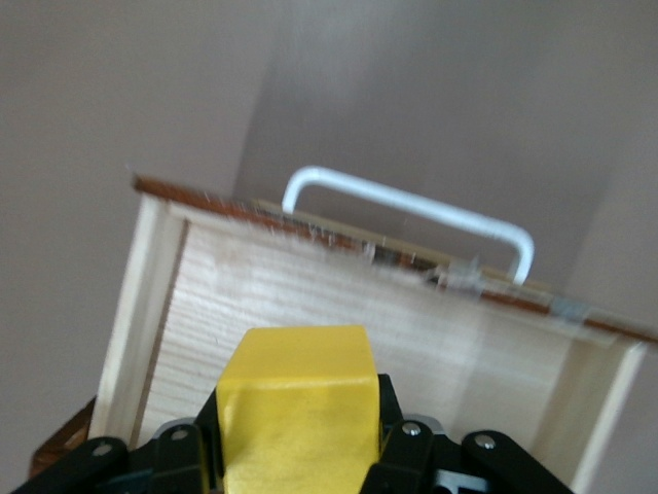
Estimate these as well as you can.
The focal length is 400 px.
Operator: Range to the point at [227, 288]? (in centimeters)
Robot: I'd estimate 29.6 centimeters.
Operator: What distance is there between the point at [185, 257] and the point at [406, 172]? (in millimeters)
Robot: About 221 millimeters apart.
